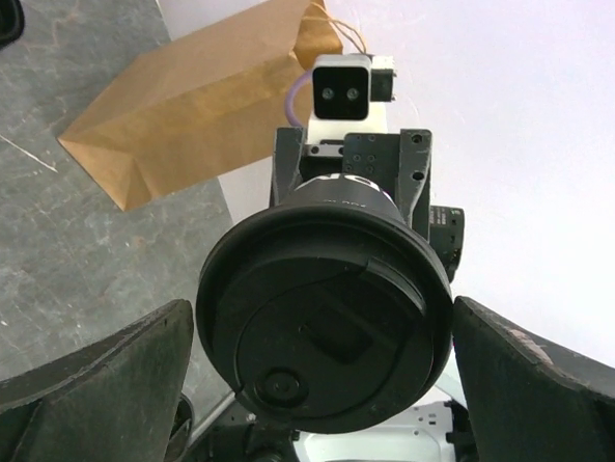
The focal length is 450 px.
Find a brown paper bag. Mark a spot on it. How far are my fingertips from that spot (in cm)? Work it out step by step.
Where the fingertips would meet: pixel (319, 306), depth ~ 14.9 cm
Brown paper bag: pixel (182, 121), depth ~ 51.4 cm
Forward = object depth - fingertip depth = 51.4 - 14.9 = 36.5 cm
Right of the fingertips ~ -16.3 cm
Down from the fingertips ~ -16.6 cm
Distance = sqrt(forward**2 + right**2 + down**2) = sqrt(36.5**2 + (-16.3)**2 + (-16.6)**2) = 43.3 cm
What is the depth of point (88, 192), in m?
0.552
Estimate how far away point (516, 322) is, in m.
0.806
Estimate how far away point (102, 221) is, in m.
0.562
